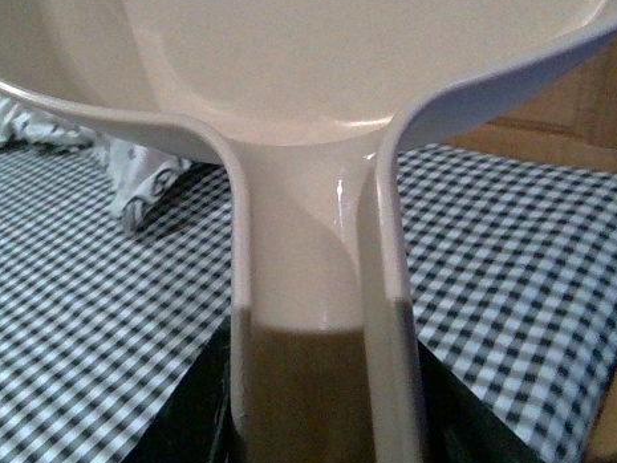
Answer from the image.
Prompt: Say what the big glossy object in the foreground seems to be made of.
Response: It seems to be made of smooth, hard plastic.

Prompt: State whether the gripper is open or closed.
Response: Closed on an object

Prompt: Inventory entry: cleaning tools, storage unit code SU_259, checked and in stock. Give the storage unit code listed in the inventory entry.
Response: SU_259

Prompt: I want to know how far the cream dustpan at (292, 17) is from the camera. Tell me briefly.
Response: Around 17.8 centimetres.

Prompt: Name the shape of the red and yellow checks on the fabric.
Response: Square, but they're black and white

